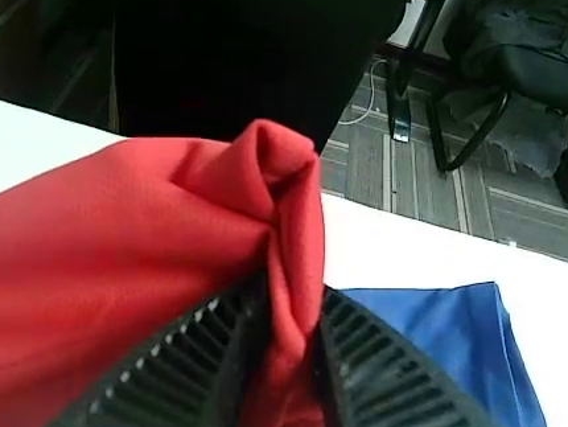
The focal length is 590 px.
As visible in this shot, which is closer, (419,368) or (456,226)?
(419,368)

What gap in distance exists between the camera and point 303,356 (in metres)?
0.123

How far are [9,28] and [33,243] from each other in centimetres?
166.8

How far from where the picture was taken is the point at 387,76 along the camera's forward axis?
7.443ft

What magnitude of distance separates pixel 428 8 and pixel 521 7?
1.096ft

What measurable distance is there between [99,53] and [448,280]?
1.734 meters

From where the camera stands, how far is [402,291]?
0.440m

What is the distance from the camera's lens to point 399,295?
0.437 metres

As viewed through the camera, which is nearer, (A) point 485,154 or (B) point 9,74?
(B) point 9,74

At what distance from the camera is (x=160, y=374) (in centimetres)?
10.1

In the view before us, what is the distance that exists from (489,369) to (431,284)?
5.69 inches

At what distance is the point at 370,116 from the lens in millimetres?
2070

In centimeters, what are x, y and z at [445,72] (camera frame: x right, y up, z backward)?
(61.0, 53.4, -220.9)

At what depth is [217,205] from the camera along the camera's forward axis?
0.143m

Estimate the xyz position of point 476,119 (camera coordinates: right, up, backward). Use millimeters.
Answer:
(686, 335, -2086)

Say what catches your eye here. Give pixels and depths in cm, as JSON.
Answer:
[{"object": "blue shirt", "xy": [465, 341], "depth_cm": 40.2}]

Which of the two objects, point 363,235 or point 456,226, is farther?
point 456,226

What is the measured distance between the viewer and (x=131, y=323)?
0.480ft
